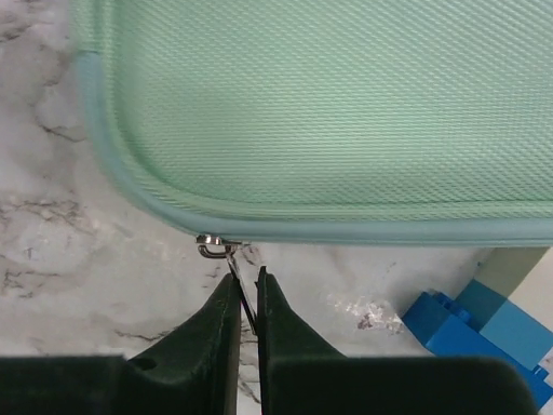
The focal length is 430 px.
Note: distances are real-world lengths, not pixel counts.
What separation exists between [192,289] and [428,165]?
13.8 centimetres

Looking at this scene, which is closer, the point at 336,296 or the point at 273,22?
the point at 273,22

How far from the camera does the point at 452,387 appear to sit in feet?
0.105

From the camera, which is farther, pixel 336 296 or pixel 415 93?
pixel 336 296

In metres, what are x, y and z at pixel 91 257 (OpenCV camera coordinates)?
(-0.092, 0.025, 0.208)

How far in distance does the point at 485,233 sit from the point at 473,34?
5.4 cm

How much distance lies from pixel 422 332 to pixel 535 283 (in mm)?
52

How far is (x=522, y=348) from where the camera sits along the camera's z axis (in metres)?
0.185

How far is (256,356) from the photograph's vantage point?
7.9 cm

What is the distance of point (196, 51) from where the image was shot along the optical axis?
0.104 meters

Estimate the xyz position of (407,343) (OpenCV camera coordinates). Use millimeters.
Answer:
(68, 70, 217)

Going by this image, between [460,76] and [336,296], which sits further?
[336,296]

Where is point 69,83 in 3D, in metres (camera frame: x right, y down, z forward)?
(-0.097, -0.058, 0.198)

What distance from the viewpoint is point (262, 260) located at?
0.210 m

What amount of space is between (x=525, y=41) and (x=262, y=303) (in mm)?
92

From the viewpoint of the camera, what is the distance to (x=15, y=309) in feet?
0.688

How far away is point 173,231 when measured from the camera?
207 millimetres

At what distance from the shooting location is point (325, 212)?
0.111 m

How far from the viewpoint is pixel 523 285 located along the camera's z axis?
18.2 cm

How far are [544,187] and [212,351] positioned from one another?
0.105 metres

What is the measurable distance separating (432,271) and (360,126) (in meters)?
0.133
